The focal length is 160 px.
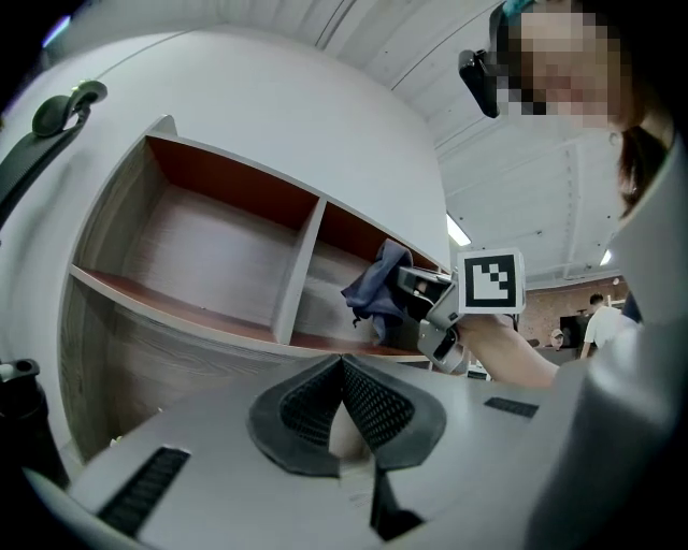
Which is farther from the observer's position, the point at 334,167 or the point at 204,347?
the point at 334,167

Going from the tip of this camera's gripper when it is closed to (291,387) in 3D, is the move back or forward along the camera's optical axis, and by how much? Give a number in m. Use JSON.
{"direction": "back", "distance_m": 0.046}

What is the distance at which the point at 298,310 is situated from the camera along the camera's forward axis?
0.316m

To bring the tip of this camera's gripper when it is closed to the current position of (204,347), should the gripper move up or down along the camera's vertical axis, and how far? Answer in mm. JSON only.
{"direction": "down", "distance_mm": 71}

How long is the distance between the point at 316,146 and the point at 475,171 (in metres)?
1.880

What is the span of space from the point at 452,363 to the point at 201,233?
1.500 ft

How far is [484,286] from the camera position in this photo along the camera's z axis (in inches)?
5.10

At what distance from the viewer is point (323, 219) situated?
27.7cm

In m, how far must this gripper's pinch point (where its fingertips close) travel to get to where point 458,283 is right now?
0.131

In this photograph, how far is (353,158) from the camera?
18.19 inches

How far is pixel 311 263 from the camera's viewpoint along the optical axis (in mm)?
344

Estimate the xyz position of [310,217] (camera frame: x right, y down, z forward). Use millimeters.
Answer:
(-49, -90, 242)

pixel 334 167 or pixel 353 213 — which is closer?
pixel 353 213

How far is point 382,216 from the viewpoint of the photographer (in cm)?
47.6

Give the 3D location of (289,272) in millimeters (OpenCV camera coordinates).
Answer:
(-79, -4, 240)

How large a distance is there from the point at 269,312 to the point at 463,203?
246.6 centimetres

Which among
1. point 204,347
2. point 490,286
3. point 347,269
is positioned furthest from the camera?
point 347,269

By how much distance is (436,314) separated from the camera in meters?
0.165

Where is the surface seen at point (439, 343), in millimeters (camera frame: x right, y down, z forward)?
(125, 87, 179)

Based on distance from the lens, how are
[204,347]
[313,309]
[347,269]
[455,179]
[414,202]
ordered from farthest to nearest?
[455,179] > [414,202] > [347,269] > [313,309] > [204,347]

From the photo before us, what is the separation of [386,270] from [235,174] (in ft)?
0.873

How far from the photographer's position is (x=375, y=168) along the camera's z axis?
19.94 inches

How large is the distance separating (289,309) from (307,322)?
0.152 metres

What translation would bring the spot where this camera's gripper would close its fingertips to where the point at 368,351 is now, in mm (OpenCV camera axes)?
(37, 74, 141)

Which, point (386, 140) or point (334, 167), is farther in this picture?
point (386, 140)

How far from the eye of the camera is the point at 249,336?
6.26 inches

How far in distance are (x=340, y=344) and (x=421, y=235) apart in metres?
0.505
